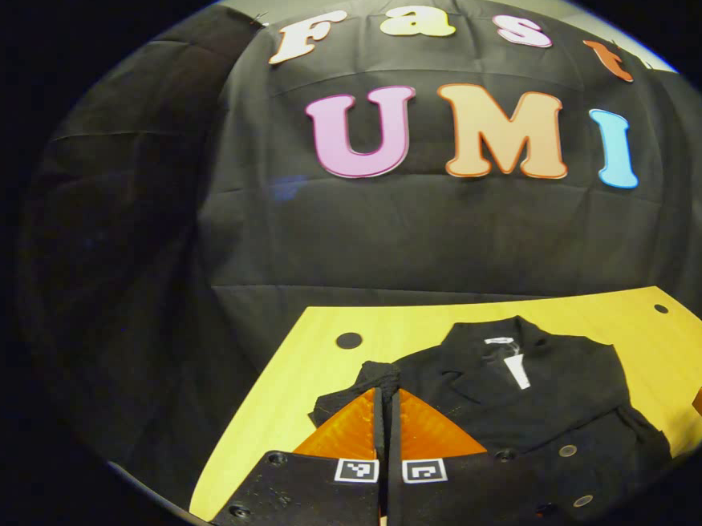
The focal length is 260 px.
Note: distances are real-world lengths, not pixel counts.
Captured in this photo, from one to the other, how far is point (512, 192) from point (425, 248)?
28.0 cm

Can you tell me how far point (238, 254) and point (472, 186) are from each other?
709mm

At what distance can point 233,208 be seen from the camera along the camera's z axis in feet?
2.383

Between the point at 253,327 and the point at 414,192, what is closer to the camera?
the point at 414,192

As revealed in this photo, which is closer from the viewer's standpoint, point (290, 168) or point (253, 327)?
point (290, 168)

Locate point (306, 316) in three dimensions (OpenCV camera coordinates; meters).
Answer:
(-0.098, 0.130, 0.537)

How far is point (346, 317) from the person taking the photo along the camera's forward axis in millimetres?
513

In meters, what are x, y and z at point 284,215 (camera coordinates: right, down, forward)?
(-0.194, -0.155, 0.705)

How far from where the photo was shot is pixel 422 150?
1.783 feet

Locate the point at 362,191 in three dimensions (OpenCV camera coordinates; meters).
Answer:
(0.024, -0.208, 0.626)

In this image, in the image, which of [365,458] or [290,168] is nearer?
[365,458]

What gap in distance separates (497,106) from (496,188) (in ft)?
0.827

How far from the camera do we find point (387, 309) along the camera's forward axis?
0.530 metres

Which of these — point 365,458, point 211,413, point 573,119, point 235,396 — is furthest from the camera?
point 235,396

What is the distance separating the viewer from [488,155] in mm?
495

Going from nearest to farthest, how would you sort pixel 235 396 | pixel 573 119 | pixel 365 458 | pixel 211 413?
pixel 365 458
pixel 573 119
pixel 211 413
pixel 235 396

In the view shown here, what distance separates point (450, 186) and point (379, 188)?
0.175m

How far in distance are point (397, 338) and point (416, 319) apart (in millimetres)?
76

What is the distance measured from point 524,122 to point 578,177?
21.9cm

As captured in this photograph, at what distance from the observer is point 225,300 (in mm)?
801

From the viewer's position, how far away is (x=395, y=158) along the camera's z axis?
57.2 centimetres

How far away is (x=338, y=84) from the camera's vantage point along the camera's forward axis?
54.1 cm

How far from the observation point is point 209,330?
2.327 ft
